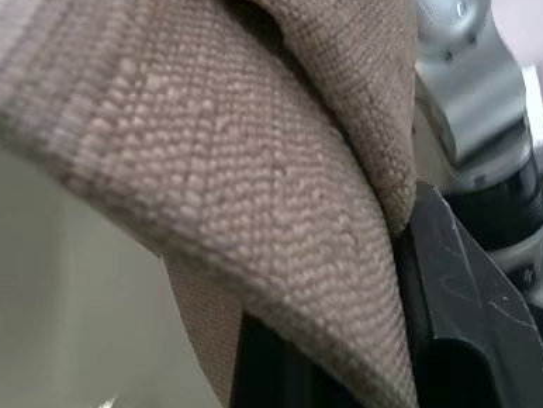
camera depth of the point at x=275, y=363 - 62mm.
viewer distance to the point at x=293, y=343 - 62mm.
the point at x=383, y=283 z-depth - 61mm.
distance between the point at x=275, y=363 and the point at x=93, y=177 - 28mm.
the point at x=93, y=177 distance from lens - 50mm.
